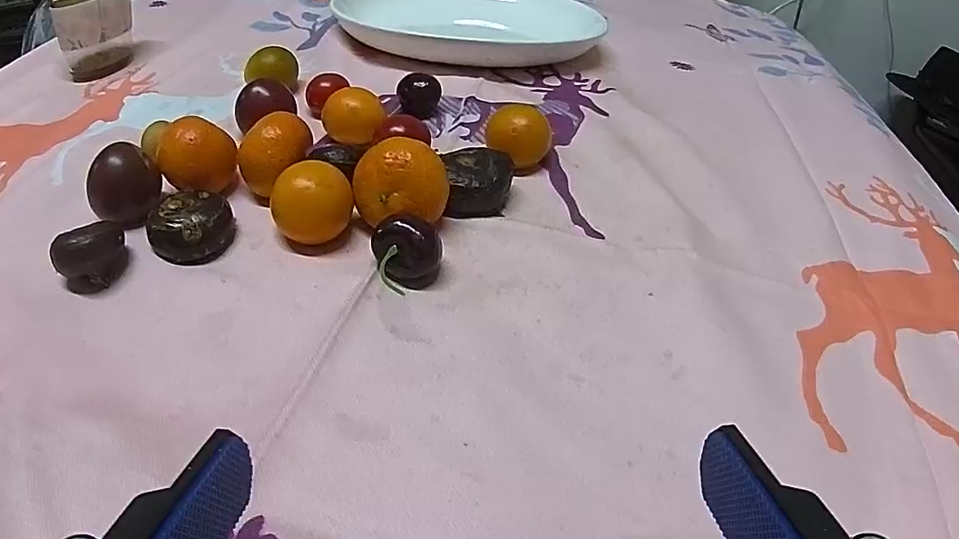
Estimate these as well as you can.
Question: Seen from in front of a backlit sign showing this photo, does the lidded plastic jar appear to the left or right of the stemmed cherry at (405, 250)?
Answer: left

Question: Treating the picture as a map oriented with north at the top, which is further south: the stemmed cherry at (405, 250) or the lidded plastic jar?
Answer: the stemmed cherry

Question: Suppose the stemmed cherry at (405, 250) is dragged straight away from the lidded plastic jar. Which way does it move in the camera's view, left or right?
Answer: right

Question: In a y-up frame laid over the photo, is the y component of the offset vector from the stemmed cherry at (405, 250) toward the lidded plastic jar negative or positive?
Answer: positive

